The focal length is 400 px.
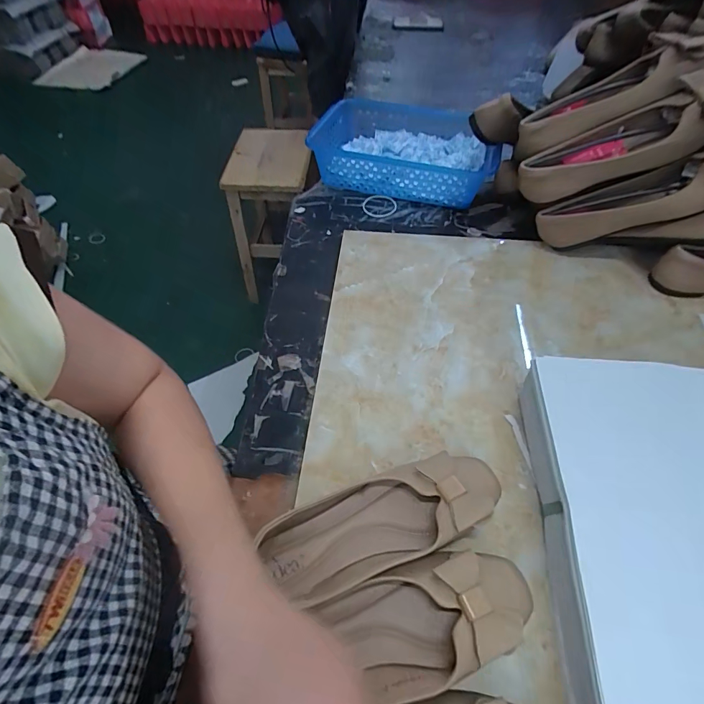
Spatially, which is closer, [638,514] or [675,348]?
[638,514]

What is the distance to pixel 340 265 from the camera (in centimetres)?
61.6

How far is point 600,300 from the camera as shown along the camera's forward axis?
574 millimetres

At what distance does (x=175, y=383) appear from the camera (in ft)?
1.19

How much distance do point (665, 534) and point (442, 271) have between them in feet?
1.34

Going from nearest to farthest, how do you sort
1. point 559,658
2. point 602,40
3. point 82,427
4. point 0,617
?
point 0,617 → point 82,427 → point 559,658 → point 602,40

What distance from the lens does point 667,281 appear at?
583mm

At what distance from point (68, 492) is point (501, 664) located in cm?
36.5

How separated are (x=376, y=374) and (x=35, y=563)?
0.38 meters

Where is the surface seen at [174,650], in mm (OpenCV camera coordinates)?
(-151, 255, 343)

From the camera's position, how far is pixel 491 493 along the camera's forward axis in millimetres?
382

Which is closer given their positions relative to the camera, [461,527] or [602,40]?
[461,527]

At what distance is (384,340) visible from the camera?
0.54m

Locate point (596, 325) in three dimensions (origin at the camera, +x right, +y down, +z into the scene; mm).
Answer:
(340, -36, 557)

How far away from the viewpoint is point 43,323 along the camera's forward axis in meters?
0.23

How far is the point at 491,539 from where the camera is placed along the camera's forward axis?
39.2cm

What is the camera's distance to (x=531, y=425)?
1.462 feet

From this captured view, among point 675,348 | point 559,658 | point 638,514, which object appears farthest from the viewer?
point 675,348

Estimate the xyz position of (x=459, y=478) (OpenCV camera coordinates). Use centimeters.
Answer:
(10.2, 12.0, 38.1)

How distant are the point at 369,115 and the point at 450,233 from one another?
1.124 ft

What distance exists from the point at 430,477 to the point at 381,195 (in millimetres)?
544

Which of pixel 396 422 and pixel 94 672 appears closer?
pixel 94 672

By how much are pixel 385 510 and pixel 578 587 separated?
177 millimetres
